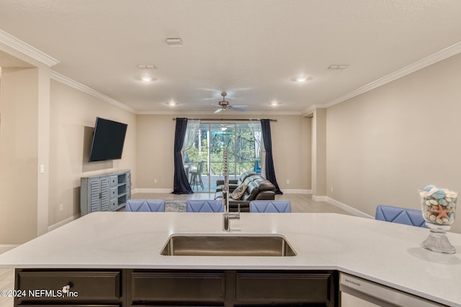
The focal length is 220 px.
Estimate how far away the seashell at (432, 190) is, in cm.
124.9
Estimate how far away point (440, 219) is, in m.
1.235
